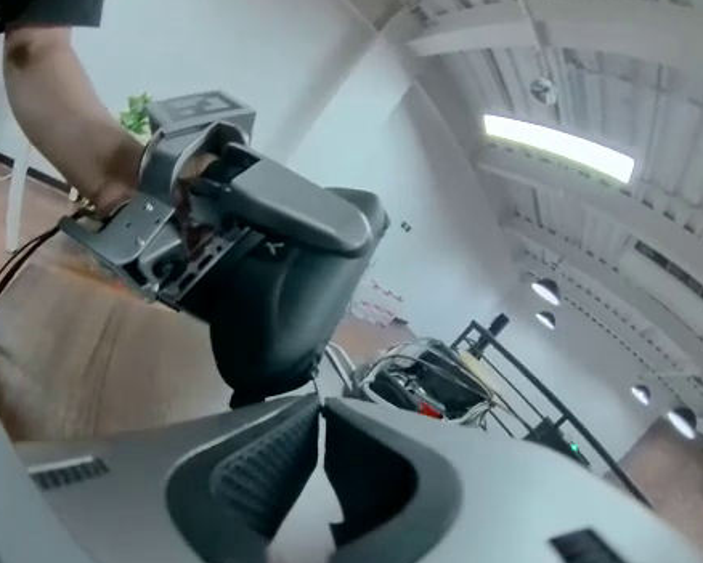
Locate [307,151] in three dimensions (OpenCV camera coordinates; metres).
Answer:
(-0.359, -1.107, 1.868)

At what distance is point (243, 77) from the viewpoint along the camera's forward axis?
150.3 cm

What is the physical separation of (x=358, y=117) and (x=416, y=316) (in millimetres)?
3302

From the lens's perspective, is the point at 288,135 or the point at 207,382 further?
the point at 288,135

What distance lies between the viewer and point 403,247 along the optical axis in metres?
3.334

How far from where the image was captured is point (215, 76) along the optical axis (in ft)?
4.568

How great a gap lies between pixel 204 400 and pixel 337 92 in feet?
7.559

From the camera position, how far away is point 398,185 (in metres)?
2.811

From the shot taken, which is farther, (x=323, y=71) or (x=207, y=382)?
(x=323, y=71)

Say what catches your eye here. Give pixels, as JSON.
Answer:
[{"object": "glasses case", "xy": [278, 299]}]

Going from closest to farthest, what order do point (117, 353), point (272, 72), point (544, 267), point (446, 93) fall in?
point (117, 353)
point (272, 72)
point (446, 93)
point (544, 267)

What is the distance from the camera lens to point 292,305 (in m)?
0.137

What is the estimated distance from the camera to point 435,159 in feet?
9.468

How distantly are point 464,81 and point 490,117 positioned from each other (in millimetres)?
477

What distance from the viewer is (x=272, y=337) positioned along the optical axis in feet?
0.432

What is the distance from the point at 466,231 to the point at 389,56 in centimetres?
290.0

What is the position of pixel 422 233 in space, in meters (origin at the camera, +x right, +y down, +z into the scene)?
(1.030, -0.682, 3.394)

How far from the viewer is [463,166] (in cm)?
315.6
